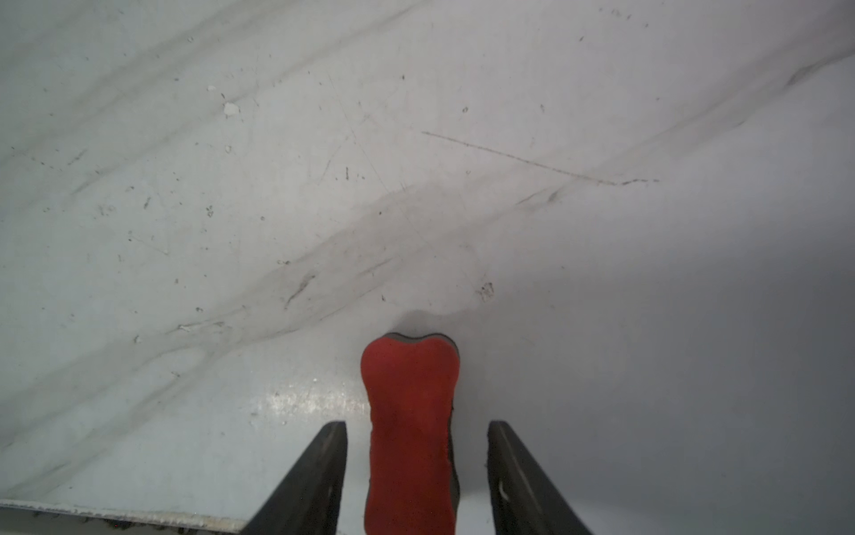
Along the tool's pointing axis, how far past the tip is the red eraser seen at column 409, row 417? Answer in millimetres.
About 11 mm.
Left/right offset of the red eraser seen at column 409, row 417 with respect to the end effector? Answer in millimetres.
Roughly 3 mm left for the red eraser seen at column 409, row 417.
